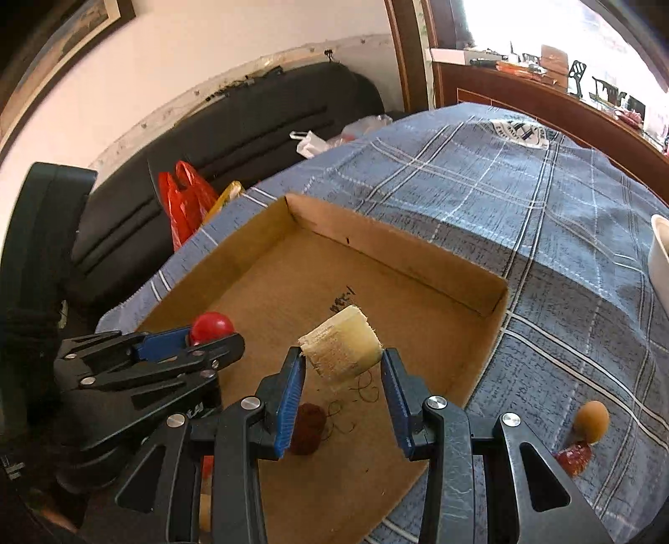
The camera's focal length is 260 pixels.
How far back from the lens is the cloth at (x=544, y=251)? Tell me briefly. Answer: The camera is 16.5 cm from the cloth at (x=544, y=251).
Depth of the point at (x=483, y=157) minus depth of the tray at (x=376, y=260)? Tell me briefly. Answer: About 7.4 cm.
Is distance camera to the dark sofa at (x=251, y=121) smaller than 40 cm? True or false? Answer: false
Estimate the true distance between the cloth at (x=544, y=251) and the tray at (x=376, y=260). Tell me briefly. Answer: Roughly 14.7 cm.
Find the depth of the point at (x=287, y=365). Tell me briefly. Answer: Its depth is about 10.1 cm.
